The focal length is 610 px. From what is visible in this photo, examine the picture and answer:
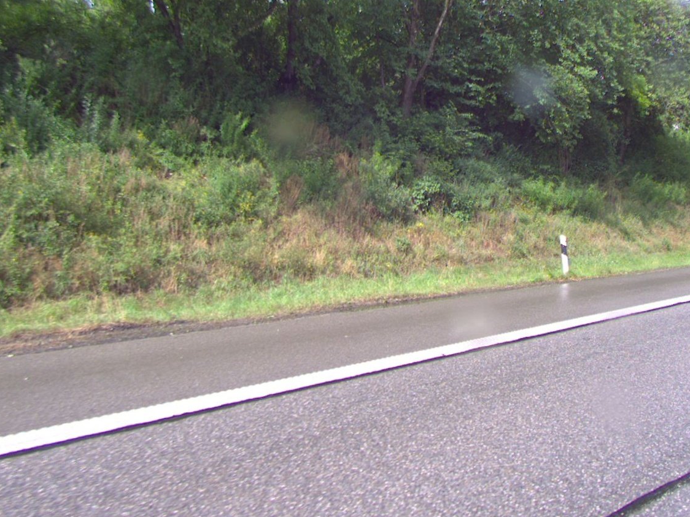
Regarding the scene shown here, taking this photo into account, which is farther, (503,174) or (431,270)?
(503,174)

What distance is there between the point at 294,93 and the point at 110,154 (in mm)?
6961

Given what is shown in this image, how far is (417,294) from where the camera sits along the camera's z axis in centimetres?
1142

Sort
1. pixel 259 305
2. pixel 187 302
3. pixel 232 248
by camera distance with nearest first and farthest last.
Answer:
pixel 259 305 < pixel 187 302 < pixel 232 248

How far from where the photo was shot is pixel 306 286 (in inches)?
495

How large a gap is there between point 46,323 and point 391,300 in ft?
18.1

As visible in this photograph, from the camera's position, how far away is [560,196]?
883 inches

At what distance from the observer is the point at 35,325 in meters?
7.72

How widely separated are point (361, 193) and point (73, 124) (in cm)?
725

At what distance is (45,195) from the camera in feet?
35.0

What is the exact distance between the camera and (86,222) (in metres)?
11.4

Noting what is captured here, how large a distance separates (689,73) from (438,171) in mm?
17152

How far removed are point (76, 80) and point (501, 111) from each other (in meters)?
16.2

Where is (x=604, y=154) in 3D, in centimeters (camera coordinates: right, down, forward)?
(1263, -486, 2923)

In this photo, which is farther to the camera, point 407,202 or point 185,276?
point 407,202

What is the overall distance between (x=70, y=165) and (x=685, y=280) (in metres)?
13.4

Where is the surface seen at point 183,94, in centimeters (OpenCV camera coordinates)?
(-427, -418, 1588)

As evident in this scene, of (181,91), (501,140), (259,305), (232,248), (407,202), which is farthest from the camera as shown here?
(501,140)

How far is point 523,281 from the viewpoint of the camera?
1352 cm

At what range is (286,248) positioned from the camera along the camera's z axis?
43.2ft

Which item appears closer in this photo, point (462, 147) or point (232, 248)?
point (232, 248)

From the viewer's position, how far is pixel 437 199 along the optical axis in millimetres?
18218

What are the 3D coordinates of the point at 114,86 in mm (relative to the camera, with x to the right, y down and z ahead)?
(-5921, -4252, 15458)
